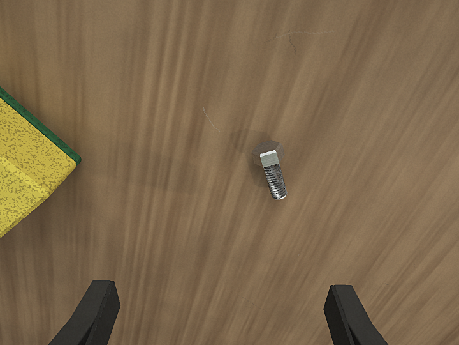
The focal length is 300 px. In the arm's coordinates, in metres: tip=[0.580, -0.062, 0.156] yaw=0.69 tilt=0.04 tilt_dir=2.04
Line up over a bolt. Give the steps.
Bolt: at (272, 169)
Going straight down, the gripper lands at: (223, 209)
Offset right in the image ≈ 0.028 m
Offset up in the image ≈ 0.038 m
Image right, in the arm's axes = (cos(yaw), sin(yaw)) = (cos(0.69), sin(0.69)) = (0.771, 0.637)
Image up, in the arm's axes = (-sin(yaw), cos(yaw)) = (-0.637, 0.771)
Move = offset right · image right + offset up · image up = 0.028 · (0.771, 0.637) + 0.038 · (-0.637, 0.771) = (-0.003, 0.047) m
Target = tip + move = (0.580, -0.062) + (-0.003, 0.047) = (0.577, -0.015) m
Distance to move = √((-0.003)² + 0.047²) = 0.047 m
Lined up to begin with (within 0.02 m)? 0.047 ≥ 0.02, so no
